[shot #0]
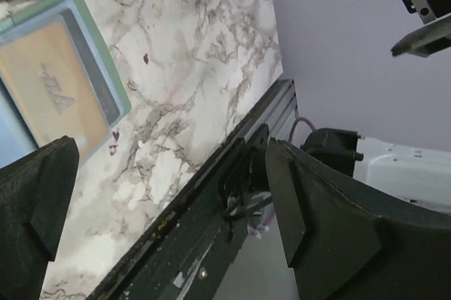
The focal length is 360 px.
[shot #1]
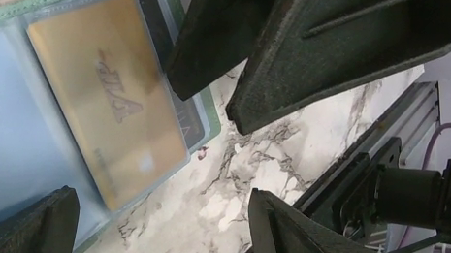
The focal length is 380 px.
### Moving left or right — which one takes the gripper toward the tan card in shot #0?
left

